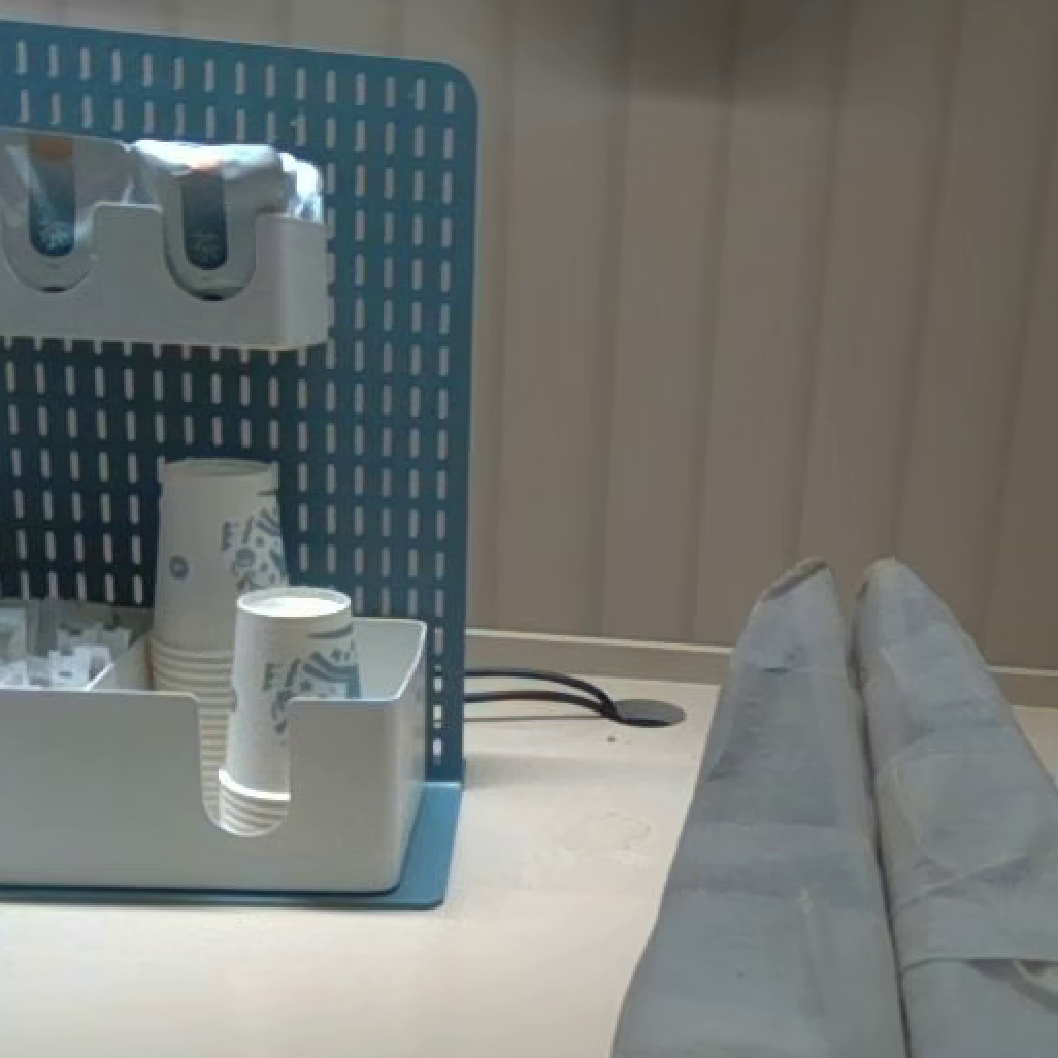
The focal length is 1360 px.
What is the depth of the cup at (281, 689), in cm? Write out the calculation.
Physical span ≈ 5.5 cm
Edges: (233, 686), (356, 695)
Span in pixels = √((356 − 233)² + (695 − 686)²) = 123 px
Distance from the camera = focal length × physical span / span in pixels = 1360 × 5.5 / 123 = 60.8 cm
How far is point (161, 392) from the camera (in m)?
0.703
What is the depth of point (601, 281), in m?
0.947
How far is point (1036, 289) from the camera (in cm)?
96.0
